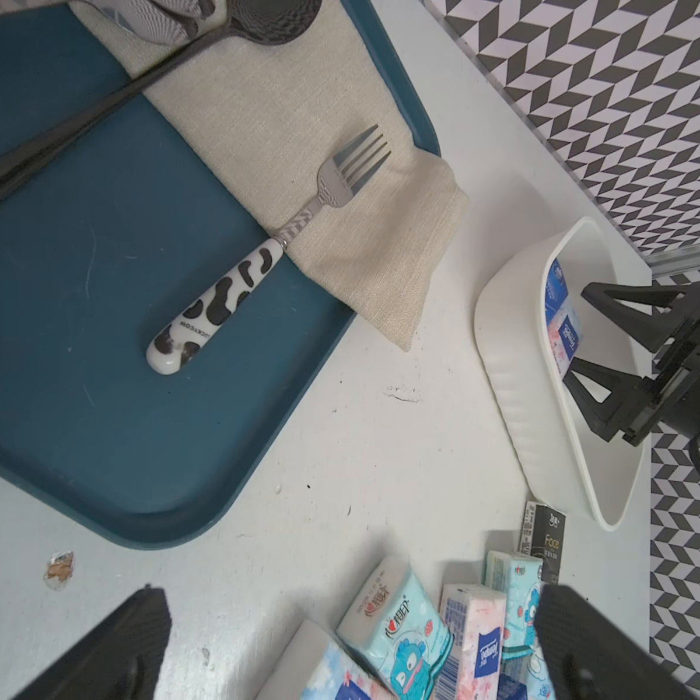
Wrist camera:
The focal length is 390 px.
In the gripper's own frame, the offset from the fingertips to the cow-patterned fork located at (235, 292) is 4 centimetres left, 3 centimetres up and 12 centimetres forward.
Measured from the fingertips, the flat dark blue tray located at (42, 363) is 13 centimetres away.
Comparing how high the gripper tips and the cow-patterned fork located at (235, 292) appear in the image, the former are lower.
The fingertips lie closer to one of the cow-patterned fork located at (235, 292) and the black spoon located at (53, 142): the cow-patterned fork.
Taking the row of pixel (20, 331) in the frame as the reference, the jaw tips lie below it.
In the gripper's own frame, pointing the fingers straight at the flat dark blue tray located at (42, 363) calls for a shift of 11 centimetres left and 2 centimetres up.
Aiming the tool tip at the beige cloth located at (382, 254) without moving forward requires 3 centimetres right and 4 centimetres up.
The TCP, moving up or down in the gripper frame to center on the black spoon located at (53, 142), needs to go 9 centimetres up.
